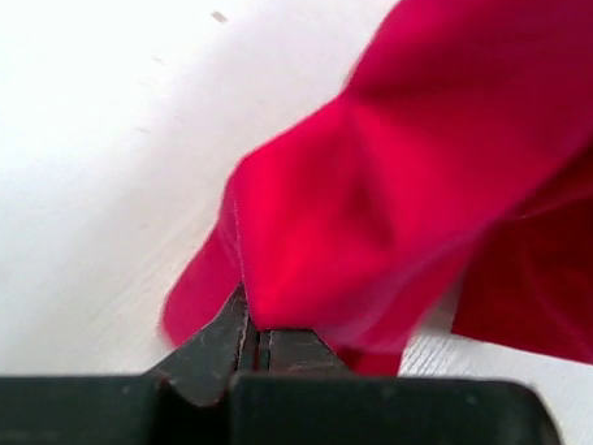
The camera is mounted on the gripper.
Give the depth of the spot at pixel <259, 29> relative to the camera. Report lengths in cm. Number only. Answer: 36.4
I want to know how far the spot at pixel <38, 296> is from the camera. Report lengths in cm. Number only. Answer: 29.6
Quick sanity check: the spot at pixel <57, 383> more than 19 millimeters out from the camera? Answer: Yes.
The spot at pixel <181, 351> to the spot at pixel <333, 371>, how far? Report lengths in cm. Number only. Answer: 2.9
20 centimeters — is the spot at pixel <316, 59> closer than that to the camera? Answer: No.
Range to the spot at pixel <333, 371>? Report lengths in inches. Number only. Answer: 3.2
